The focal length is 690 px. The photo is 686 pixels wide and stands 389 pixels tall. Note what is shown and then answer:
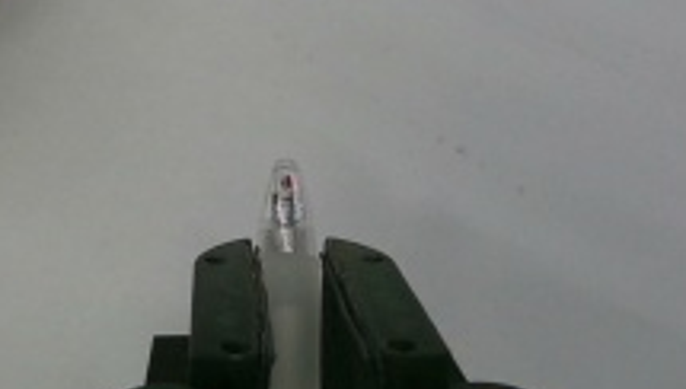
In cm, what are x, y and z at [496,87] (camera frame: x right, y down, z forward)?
(3.3, -2.3, 16.5)

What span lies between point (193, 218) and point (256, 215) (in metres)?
0.014

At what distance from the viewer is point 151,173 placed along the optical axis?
0.499 ft

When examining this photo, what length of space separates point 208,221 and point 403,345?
0.078 m

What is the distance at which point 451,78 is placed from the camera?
0.166 meters

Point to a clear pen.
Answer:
(288, 266)

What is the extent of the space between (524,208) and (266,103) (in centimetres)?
6.1

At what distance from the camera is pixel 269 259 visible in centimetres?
9.9

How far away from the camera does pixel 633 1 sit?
0.177m

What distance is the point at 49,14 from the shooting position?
0.563 ft

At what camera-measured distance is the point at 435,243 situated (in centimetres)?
14.8

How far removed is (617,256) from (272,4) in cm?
9.7

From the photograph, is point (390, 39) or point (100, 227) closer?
point (100, 227)

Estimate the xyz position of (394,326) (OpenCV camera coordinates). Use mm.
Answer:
(6, 16, 82)

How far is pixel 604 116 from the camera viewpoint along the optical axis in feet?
0.534

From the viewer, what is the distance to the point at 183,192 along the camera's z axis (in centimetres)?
15.0

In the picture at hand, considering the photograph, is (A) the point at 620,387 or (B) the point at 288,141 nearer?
(A) the point at 620,387
